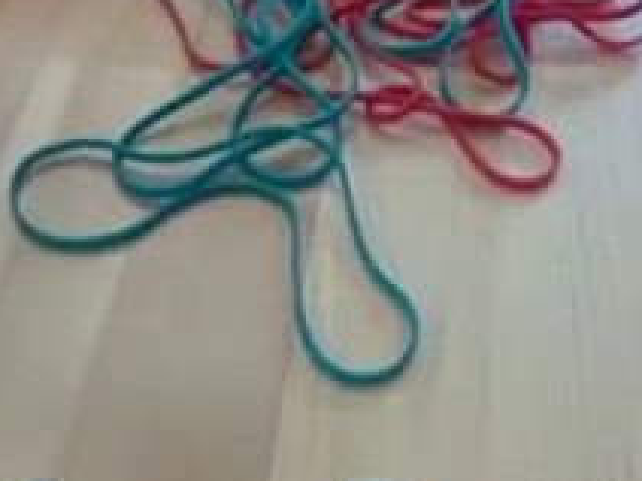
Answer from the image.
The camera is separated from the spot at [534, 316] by 26 centimeters.
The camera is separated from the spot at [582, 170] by 29 centimeters.
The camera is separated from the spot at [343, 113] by 30 centimeters.
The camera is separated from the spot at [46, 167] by 28 centimeters.
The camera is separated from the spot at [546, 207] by 28 centimeters.
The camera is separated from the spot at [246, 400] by 24 centimeters.
